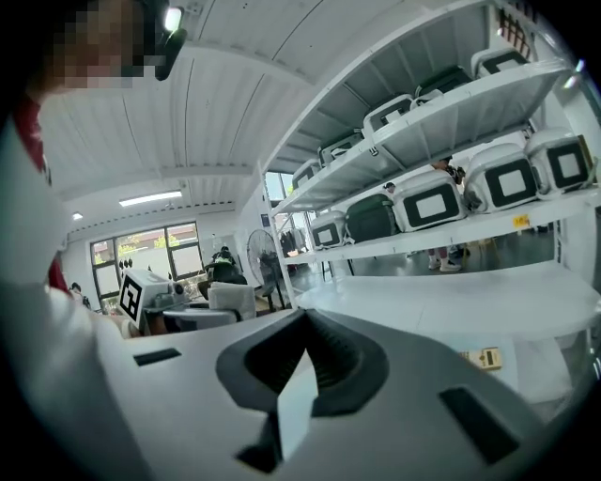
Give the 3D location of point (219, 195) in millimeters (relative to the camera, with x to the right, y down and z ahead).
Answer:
(-2403, -1162, 3518)

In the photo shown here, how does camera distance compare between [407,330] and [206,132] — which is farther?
[206,132]

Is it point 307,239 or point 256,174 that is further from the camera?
point 307,239

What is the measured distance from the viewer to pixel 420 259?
2256 mm

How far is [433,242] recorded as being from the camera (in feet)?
1.231

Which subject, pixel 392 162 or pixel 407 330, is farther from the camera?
pixel 392 162

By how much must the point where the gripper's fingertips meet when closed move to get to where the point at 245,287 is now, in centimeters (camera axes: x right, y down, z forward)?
(-7.4, 1.6, 7.1)

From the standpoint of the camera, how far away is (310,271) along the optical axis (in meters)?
4.251

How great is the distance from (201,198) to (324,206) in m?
3.602

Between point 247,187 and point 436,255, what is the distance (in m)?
3.866

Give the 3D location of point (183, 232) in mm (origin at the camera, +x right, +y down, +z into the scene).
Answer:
(-3511, -141, 3345)

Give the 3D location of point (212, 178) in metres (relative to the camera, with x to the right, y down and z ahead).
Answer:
(-2.056, -1.299, 2.686)

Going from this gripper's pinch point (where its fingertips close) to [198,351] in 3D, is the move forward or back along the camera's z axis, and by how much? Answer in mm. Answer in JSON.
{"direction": "back", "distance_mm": 66}

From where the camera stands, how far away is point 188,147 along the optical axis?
1.592 metres

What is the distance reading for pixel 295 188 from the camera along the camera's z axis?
1091 millimetres

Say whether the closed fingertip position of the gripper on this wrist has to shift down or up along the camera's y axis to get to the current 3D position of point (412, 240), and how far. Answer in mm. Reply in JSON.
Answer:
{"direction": "up", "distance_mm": 40}

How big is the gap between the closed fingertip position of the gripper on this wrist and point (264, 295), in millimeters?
1439

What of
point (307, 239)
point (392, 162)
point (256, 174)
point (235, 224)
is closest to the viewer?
point (392, 162)

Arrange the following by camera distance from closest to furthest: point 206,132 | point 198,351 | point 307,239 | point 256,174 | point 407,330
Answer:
point 198,351 < point 407,330 < point 206,132 < point 256,174 < point 307,239

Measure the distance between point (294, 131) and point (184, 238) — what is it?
168.65 inches

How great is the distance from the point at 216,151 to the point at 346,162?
2.477m

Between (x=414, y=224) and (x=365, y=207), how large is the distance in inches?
11.26

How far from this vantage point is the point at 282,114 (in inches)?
65.57

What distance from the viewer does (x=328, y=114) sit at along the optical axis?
739mm

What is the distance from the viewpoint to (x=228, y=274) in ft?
3.586

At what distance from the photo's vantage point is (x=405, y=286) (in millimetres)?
847

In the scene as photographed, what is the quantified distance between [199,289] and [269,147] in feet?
7.468
